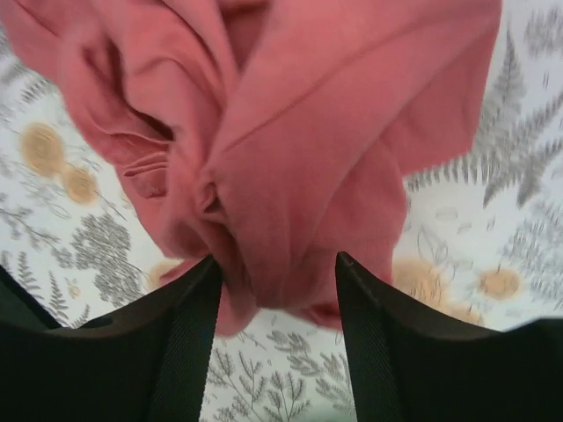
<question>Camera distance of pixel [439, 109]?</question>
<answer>I'd estimate 17.0 centimeters.</answer>
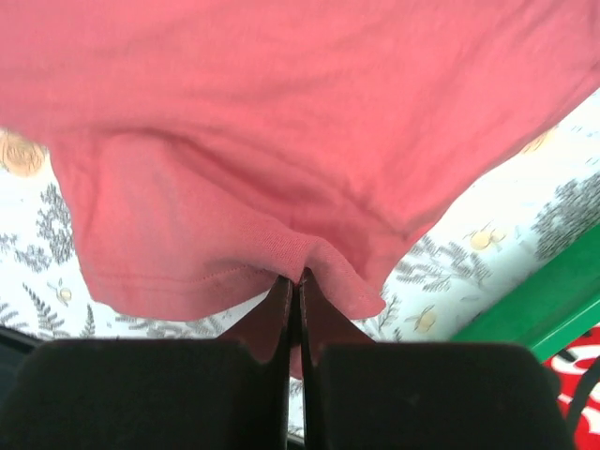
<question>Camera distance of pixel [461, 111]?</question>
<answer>I'd estimate 20.2 centimeters.</answer>
